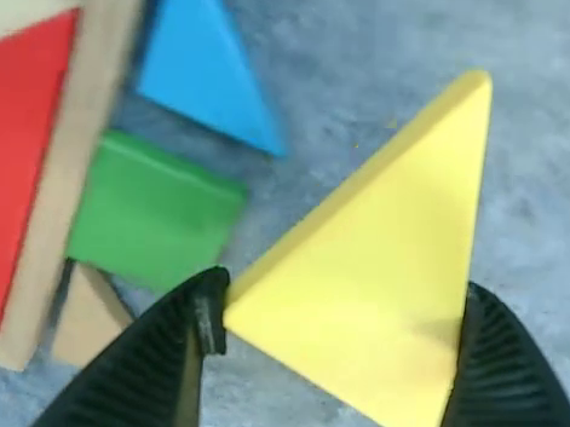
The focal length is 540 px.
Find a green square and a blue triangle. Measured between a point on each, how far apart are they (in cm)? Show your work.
Green square: pixel (155, 221), depth ≈ 13.1 cm
Blue triangle: pixel (196, 74), depth ≈ 11.5 cm
Offset across the image ≈ 3.5 cm
Depth offset = 13.1 − 11.5 = 1.6 cm
Distance = √(offset across the image² + depth offset²) = √(3.5² + 1.6²) = 3.8 cm
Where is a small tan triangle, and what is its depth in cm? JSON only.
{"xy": [93, 316], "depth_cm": 14.5}
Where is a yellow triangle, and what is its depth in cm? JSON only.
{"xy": [355, 300], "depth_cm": 10.4}
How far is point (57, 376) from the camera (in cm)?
16.6
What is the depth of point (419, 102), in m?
0.13
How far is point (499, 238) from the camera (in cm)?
14.0
